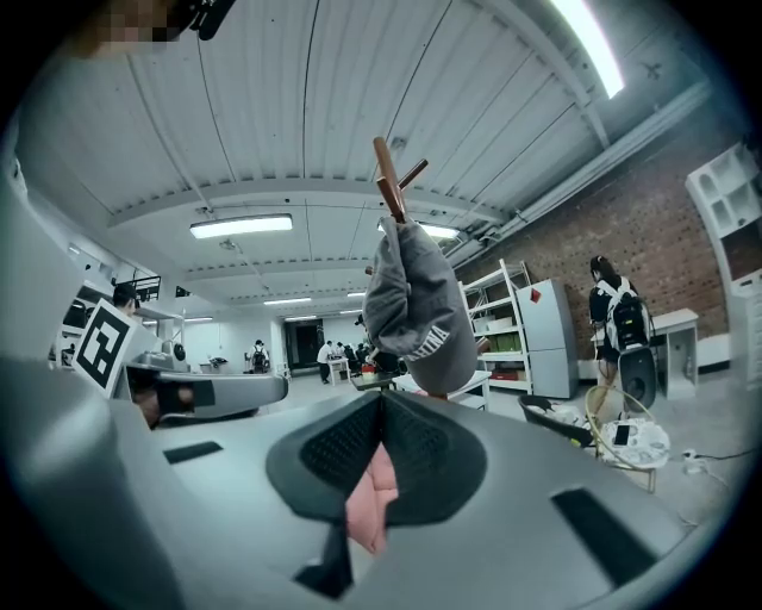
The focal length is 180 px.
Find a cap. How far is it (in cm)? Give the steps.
Location: (413, 312)
Edge pixels: (364, 322), (458, 292)
Apparent span = √((458 - 364)² + (322 - 292)²) = 99 px
Real span ≈ 12.4 cm
Depth = focal length · real span / apparent span = 180 · 12.4 / 99 = 22.5 cm
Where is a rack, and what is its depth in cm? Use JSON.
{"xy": [506, 280], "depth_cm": 206.4}
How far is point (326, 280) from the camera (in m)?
3.965
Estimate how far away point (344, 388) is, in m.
4.124
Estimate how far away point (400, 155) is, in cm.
141.3
